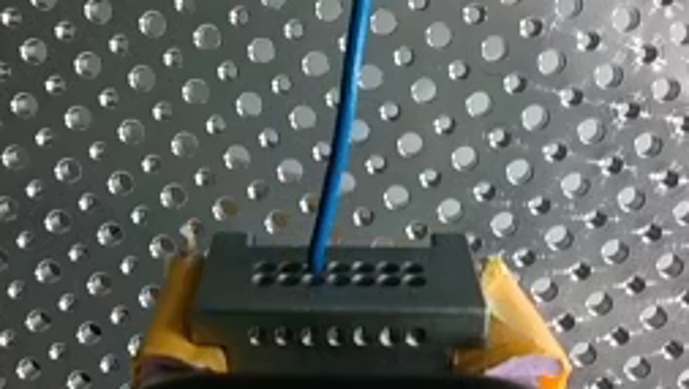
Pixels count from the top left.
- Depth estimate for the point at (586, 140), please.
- It's about 0.293 meters away.
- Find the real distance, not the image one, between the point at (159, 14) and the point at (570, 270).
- Straight line: 0.175 meters.
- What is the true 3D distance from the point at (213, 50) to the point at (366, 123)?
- roughly 0.061 meters
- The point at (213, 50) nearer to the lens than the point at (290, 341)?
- no
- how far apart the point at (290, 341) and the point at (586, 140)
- I'd say 0.202 meters.
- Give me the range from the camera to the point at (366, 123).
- The depth is 0.294 meters.
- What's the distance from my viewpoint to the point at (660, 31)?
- 0.283 meters or so.
